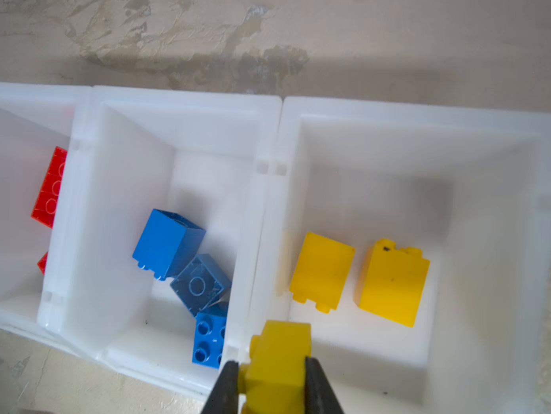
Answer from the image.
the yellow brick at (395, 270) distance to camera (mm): 159
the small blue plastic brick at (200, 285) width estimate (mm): 36
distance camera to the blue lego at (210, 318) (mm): 178
